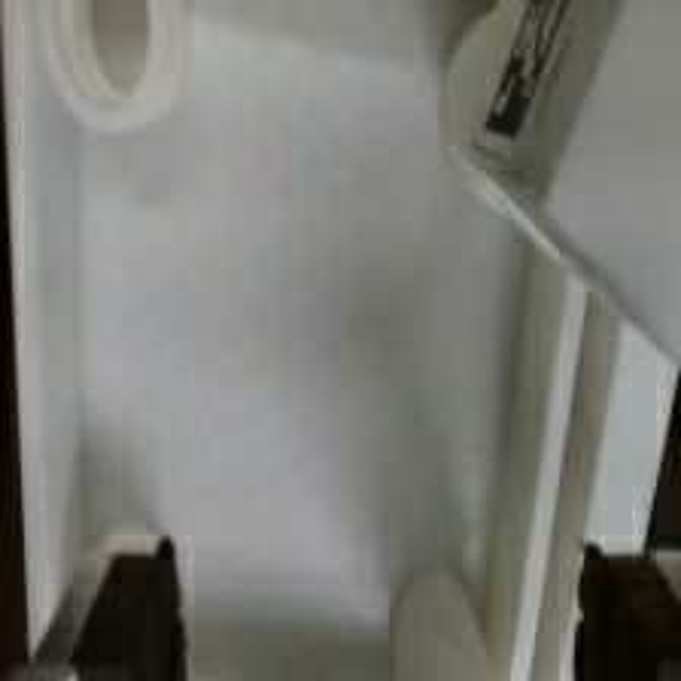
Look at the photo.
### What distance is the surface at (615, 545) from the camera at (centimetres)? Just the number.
16

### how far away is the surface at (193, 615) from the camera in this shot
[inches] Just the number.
7

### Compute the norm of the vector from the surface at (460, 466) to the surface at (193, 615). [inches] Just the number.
4

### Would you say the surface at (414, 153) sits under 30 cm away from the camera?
Yep

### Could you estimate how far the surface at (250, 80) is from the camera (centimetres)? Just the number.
15

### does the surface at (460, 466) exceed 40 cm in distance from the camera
Nope

